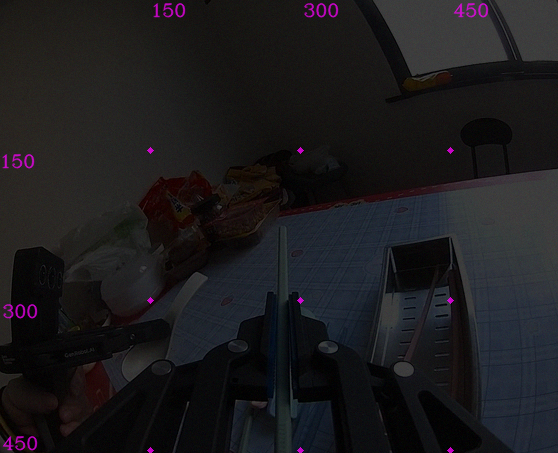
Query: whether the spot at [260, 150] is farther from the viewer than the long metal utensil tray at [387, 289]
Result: yep
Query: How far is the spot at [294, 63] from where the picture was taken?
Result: 1.135m
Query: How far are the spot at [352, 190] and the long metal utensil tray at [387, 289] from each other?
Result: 1.154m
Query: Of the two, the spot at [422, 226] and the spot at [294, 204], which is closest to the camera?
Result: the spot at [422, 226]
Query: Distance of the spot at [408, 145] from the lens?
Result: 1.046m
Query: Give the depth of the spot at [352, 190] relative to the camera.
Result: 1.326m
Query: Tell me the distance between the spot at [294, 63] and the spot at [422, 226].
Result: 1.189m
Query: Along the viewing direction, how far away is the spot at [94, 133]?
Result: 0.702m
